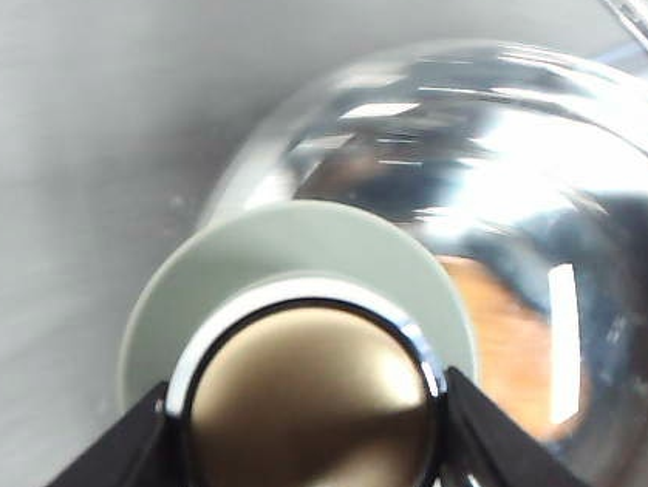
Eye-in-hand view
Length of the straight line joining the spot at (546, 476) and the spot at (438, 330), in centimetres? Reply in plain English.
distance from the spot at (546, 476) to the spot at (438, 330) is roughly 5.1 centimetres
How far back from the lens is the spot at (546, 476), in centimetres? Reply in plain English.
Relative to the camera, the spot at (546, 476) sits at a depth of 8.9 centimetres.
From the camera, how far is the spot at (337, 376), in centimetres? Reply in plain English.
The camera is separated from the spot at (337, 376) by 11.0 centimetres.
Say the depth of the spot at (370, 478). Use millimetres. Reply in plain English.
From where the picture was taken, the spot at (370, 478) is about 110 millimetres away.
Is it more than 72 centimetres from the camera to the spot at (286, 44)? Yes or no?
No.
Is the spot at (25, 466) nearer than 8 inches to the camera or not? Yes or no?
No.
